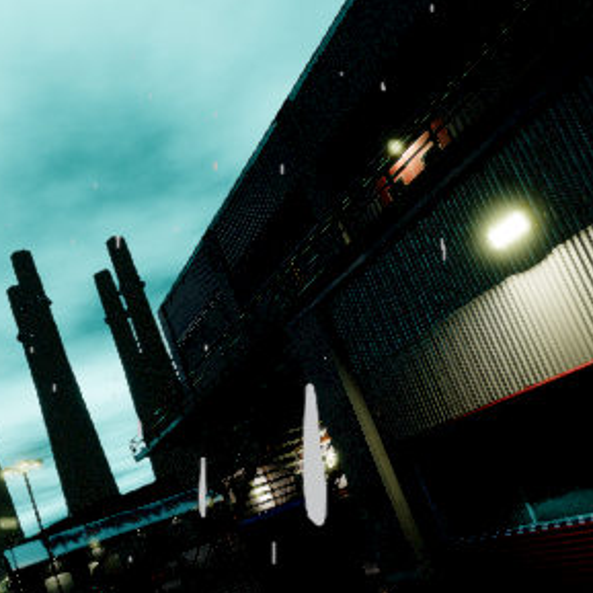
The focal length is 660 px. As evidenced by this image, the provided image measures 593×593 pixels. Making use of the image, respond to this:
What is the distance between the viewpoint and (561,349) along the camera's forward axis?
24.2 ft

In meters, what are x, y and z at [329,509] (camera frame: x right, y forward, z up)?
(0.55, 11.10, -3.74)

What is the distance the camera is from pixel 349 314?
400 inches

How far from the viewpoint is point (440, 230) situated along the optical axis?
854 cm

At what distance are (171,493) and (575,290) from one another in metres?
73.1

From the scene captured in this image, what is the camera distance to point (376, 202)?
21436 millimetres

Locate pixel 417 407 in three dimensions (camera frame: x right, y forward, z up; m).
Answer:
(1.61, 9.24, -1.60)

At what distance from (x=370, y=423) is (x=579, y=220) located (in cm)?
423

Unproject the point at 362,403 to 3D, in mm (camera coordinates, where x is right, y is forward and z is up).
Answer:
(950, 10091, -1690)

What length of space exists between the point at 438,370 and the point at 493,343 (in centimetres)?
97

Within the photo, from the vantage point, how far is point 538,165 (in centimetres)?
738

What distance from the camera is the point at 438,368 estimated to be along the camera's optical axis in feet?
29.0

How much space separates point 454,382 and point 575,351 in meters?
1.71

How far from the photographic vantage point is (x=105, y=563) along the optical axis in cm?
5926

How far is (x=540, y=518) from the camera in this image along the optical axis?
7948 mm

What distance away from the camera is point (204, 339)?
33.4 meters
